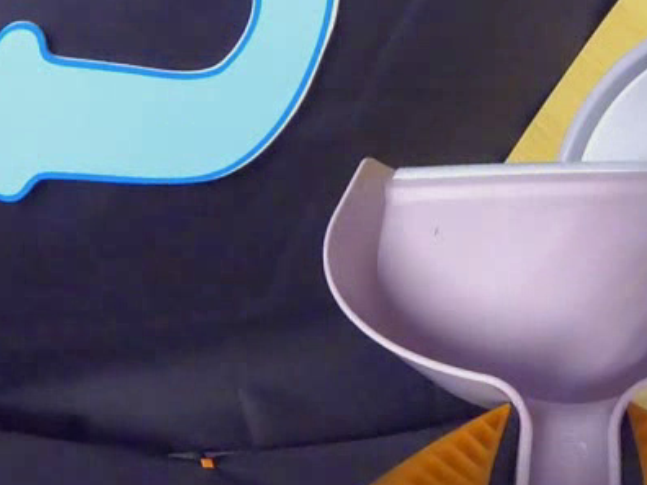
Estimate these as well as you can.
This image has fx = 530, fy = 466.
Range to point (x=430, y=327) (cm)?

15.9

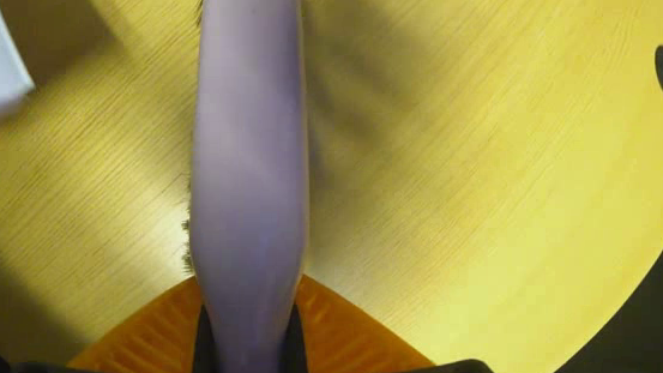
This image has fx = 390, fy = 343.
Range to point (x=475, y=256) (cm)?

22.2

